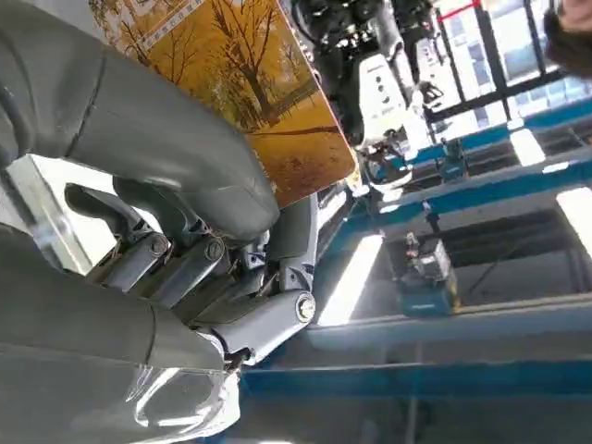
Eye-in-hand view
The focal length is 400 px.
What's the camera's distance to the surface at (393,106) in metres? Approximately 1.8 meters.
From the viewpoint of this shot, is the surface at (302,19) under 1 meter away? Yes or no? No.
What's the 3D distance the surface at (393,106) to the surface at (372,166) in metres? Approximately 0.3 meters.
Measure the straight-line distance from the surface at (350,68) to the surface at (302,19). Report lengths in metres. Approximately 0.3 meters.
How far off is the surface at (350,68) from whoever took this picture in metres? Approximately 1.8 meters.
